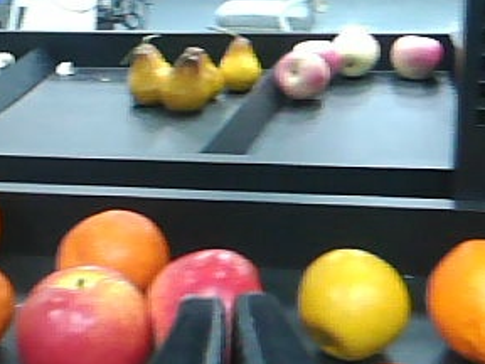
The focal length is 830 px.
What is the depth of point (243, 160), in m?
0.881
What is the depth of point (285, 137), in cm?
117.6
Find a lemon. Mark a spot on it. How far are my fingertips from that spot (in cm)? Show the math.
Where the fingertips would meet: at (230, 357), depth ≈ 12.0 cm
Lemon: at (354, 302), depth ≈ 61.2 cm
Ahead = object depth − fingertip depth = 61.2 − 12.0 = 49.2 cm
Right of the fingertips ≈ 9.1 cm
Down from the fingertips ≈ 8.2 cm
Straight-line distance = √(ahead² + right² + down²) = √(49.2² + 9.1² + 8.2²) = 50.7 cm
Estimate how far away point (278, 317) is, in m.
0.107
